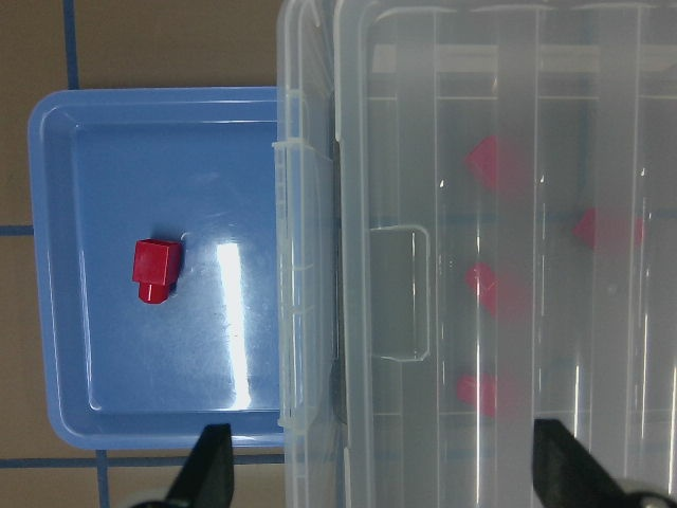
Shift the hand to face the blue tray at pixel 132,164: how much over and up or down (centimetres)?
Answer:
21.1 to the left; 11.1 up
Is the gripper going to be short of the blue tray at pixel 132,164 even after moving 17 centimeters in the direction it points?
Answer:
yes
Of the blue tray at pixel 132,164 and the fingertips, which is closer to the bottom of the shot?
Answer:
the fingertips
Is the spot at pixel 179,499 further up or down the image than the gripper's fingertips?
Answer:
down
